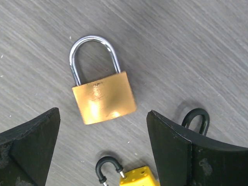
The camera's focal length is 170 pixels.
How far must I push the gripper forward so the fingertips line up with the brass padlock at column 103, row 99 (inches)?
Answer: 1.4
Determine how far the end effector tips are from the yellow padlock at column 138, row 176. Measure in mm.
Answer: 126
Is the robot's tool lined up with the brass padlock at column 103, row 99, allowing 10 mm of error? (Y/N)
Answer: N
